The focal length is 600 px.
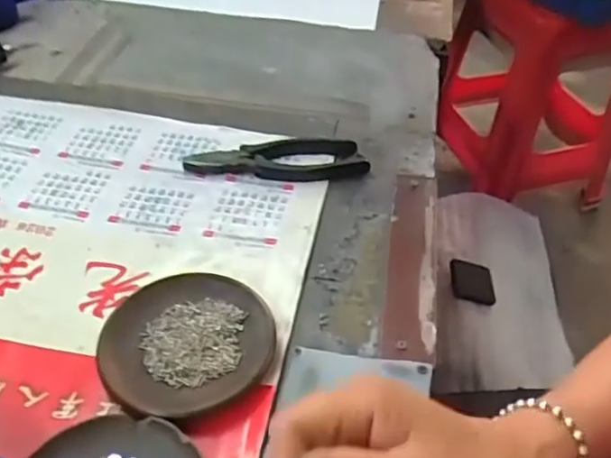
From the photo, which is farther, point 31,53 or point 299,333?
point 31,53

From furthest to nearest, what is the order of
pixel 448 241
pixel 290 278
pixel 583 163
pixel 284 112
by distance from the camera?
pixel 583 163
pixel 448 241
pixel 284 112
pixel 290 278

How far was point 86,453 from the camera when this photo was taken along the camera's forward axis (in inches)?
13.80

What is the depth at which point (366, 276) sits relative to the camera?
46.8cm

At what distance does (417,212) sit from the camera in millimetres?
526

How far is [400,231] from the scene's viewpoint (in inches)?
20.21

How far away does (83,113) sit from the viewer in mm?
617

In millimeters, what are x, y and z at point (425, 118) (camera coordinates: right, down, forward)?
(124, -114, 624)

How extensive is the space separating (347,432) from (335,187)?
1.017 feet

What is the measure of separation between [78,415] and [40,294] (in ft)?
0.369

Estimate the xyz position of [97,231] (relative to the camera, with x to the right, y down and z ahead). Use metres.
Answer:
(-0.173, 0.002, 0.500)

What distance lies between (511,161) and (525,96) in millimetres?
160

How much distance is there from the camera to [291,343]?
1.367ft

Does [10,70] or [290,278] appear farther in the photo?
[10,70]

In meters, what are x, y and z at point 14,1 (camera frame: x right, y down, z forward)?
(-0.364, -0.285, 0.754)

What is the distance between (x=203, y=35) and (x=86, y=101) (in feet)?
0.633

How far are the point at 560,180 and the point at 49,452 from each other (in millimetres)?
1336

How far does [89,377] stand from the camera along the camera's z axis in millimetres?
397

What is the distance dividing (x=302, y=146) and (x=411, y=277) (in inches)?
6.69

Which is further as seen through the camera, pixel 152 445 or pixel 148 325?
pixel 148 325

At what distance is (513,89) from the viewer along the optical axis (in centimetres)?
122.4

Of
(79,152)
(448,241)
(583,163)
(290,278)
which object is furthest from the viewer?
(583,163)

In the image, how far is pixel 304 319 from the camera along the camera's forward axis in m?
0.437
